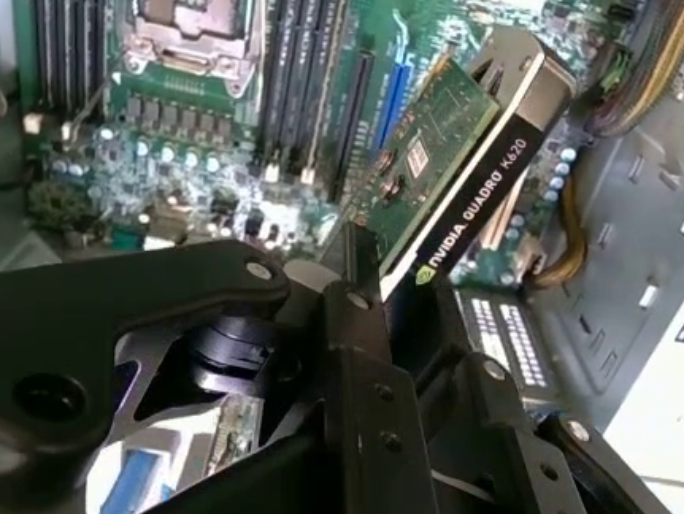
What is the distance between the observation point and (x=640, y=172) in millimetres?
315

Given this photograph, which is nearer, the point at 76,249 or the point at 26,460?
the point at 26,460

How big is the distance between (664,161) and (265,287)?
0.843ft

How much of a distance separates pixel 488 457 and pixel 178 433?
43.4cm

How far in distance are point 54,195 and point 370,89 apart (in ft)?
0.68

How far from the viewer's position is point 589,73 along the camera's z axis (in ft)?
1.11

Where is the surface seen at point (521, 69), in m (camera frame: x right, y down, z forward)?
(0.036, -0.038, 0.128)

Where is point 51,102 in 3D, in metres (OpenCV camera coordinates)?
(-0.164, -0.087, 0.367)

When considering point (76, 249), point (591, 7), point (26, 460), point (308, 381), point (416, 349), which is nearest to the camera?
point (26, 460)

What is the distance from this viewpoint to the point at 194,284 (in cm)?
9.6

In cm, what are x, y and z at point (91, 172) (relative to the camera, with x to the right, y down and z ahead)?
(-15.2, -5.1, 39.0)

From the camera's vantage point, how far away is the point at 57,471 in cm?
6.3

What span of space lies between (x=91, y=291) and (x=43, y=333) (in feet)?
0.04

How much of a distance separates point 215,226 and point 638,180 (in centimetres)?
24.7

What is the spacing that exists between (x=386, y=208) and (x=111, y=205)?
0.29 m

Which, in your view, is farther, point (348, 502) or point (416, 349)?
point (416, 349)

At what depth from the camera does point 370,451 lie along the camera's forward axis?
76 millimetres

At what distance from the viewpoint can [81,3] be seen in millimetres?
340

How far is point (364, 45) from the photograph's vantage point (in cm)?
34.9

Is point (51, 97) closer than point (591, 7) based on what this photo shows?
No

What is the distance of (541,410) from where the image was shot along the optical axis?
12.96 inches

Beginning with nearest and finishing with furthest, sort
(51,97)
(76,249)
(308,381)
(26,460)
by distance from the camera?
(26,460)
(308,381)
(51,97)
(76,249)

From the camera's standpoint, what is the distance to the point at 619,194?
0.33 metres
